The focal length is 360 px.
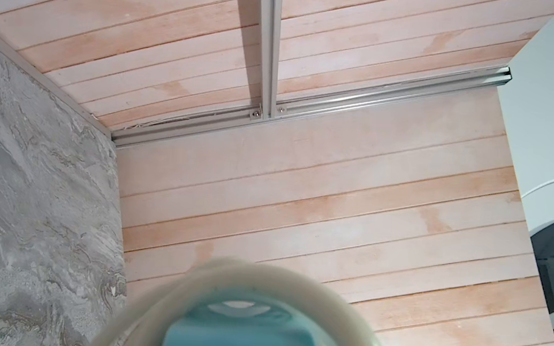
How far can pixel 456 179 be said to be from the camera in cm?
87.5

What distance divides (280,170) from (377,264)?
0.987ft

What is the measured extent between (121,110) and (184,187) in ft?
0.69

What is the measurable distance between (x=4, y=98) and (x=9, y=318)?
10.30 inches

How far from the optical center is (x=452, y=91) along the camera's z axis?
0.91 meters

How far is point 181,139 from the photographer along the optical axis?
86.2cm

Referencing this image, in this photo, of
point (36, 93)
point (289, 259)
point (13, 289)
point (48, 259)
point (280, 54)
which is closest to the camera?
point (13, 289)

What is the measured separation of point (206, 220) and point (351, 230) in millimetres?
338

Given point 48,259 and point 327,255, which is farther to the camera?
point 327,255

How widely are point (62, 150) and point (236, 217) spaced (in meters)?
0.40

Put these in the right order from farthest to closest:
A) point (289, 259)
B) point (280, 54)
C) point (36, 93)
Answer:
1. point (289, 259)
2. point (280, 54)
3. point (36, 93)

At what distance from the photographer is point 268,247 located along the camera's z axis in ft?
2.71

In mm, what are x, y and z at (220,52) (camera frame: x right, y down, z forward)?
(-104, -198, 649)

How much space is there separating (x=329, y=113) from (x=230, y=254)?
0.39 m

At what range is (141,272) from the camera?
31.43 inches

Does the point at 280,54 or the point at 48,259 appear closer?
the point at 48,259

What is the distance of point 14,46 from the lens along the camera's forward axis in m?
0.51

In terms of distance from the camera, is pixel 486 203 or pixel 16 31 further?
pixel 486 203

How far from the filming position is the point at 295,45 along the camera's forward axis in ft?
2.23

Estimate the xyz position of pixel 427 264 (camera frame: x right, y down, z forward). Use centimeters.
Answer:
(33.6, 19.9, 83.6)

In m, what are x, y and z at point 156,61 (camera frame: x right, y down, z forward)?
(-0.215, -0.181, 0.631)

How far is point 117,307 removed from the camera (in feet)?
2.19

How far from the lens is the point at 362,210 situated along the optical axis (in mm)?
852
